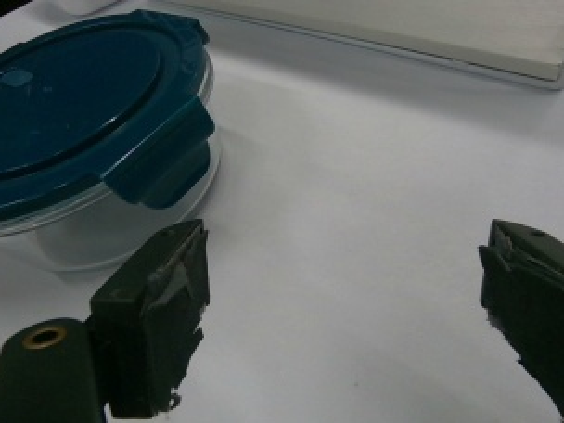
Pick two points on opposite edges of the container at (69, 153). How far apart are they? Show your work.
Real size ≈ 13.3 cm
Edge pixels: (69, 26), (69, 269)
Size in pixels = 269 - 26 = 243 px
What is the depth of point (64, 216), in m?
0.149
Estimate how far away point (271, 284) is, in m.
0.181
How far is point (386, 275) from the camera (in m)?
0.174
